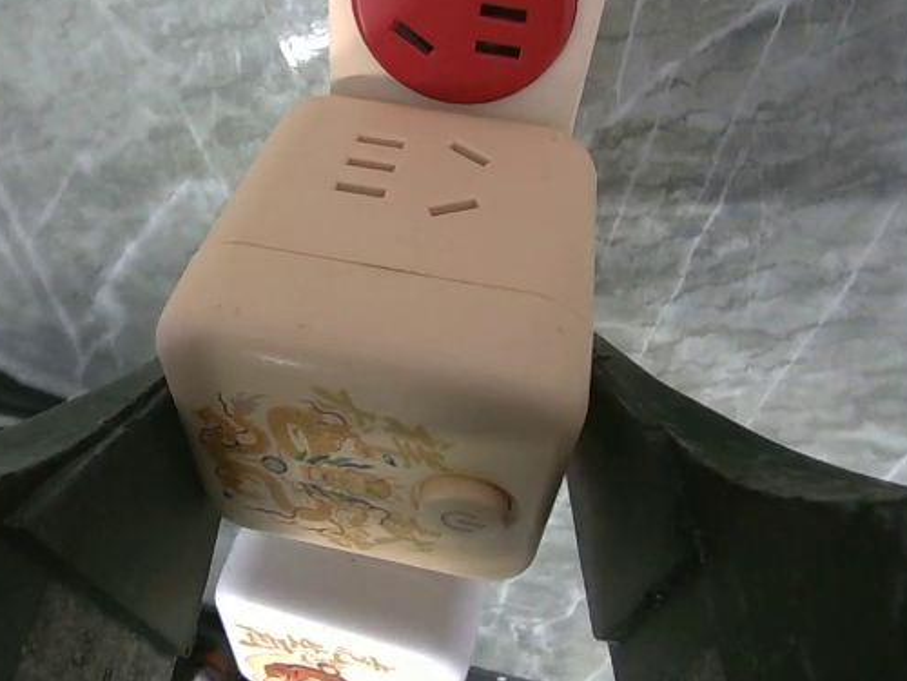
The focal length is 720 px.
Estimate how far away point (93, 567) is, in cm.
8.0
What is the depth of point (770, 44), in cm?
13.5
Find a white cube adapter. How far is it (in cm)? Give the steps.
Pixel: (340, 631)
Edges: (216, 598), (471, 656)
Apparent size = √((471 − 216)² + (656 − 598)²) = 262 px
Physical size ≈ 5.5 cm
Depth = focal length × physical size / apparent size = 720 × 5.5 / 262 = 15.1 cm
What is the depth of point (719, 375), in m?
0.19
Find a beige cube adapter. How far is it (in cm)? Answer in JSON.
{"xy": [383, 340], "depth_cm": 9.1}
